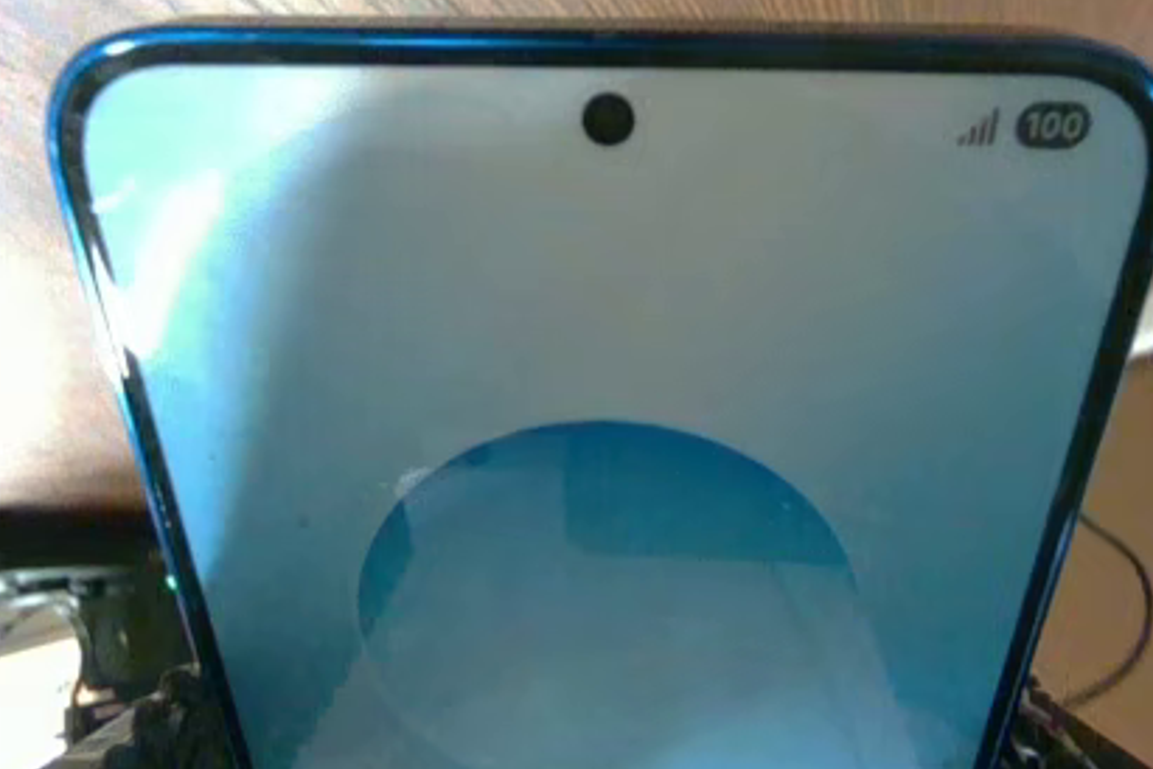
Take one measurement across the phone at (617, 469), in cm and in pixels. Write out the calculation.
Actual size ≈ 7.5 cm
Edge pixels: (143, 464), (1085, 475)
Apparent size = sqrt((1085 - 143)^2 + (475 - 464)^2) = 942 px
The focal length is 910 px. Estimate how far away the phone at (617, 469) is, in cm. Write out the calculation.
Distance from the camera = focal length * actual size / apparent size = 910 * 7.5 / 942 = 7.2 cm
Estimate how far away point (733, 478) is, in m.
0.073
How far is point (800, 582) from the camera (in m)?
0.078
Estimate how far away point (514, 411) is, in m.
0.070
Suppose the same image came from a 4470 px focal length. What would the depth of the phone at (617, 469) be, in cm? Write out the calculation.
Distance from the camera = focal length * actual size / apparent size = 4470 * 7.5 / 942 = 35.6 cm
